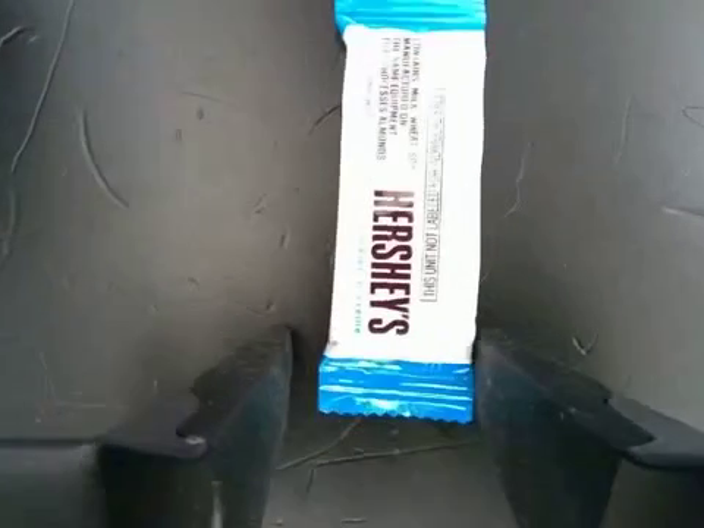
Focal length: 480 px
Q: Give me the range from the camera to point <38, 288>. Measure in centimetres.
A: 10.3
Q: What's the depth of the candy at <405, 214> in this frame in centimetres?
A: 10.0
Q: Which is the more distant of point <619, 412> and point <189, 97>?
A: point <189, 97>
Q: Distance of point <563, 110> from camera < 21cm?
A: yes
